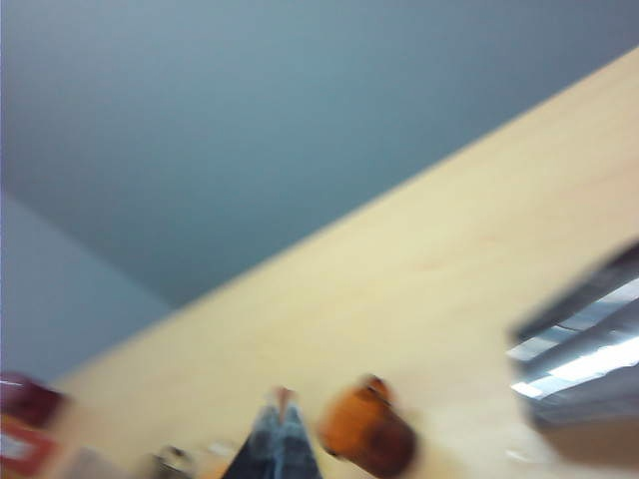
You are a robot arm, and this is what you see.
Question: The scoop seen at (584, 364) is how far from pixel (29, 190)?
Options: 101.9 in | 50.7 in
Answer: 101.9 in

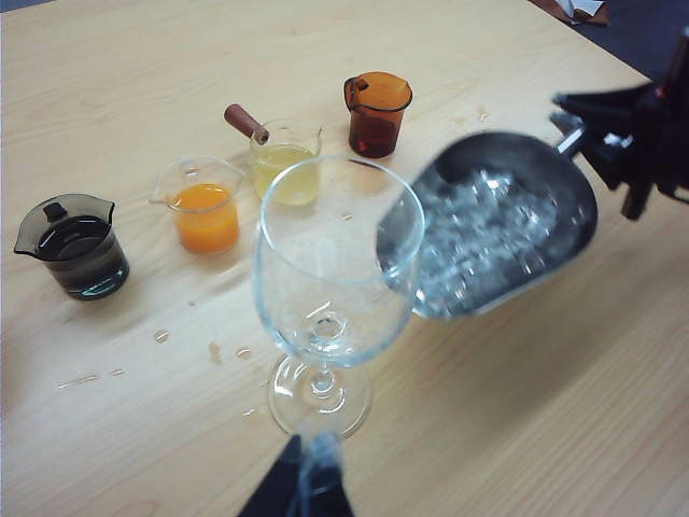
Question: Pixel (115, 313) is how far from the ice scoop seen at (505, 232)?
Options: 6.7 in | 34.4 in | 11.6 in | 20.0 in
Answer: 11.6 in

